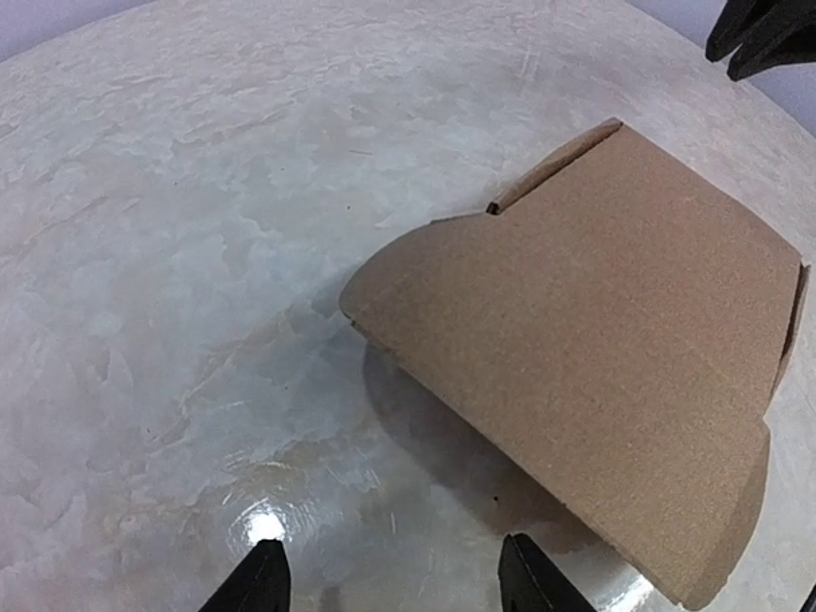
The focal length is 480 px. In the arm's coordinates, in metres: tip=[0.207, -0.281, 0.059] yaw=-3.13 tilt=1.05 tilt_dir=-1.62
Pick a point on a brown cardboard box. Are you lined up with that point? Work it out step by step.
Brown cardboard box: pixel (605, 323)
Spot straight below the gripper: (377, 575)
Offset right in the picture ≈ 0.058 m
Offset up in the picture ≈ 0.054 m
Picture right, in the arm's axes = (cos(yaw), sin(yaw)) = (cos(-3.13), sin(-3.13)) = (-1.000, -0.012)
Picture up, in the arm's axes = (-sin(yaw), cos(yaw)) = (0.012, -1.000)
Move = offset right × picture right + offset up × picture up = 0.058 × (-1.000, -0.012) + 0.054 × (0.012, -1.000) = (-0.057, -0.055) m
Target = tip + move = (0.207, -0.281) + (-0.057, -0.055) = (0.150, -0.336) m
Length of the move = √((-0.057)² + (-0.055)²) = 0.079 m
Lined up (within 0.02 m)? 0.079 ≥ 0.02, so no
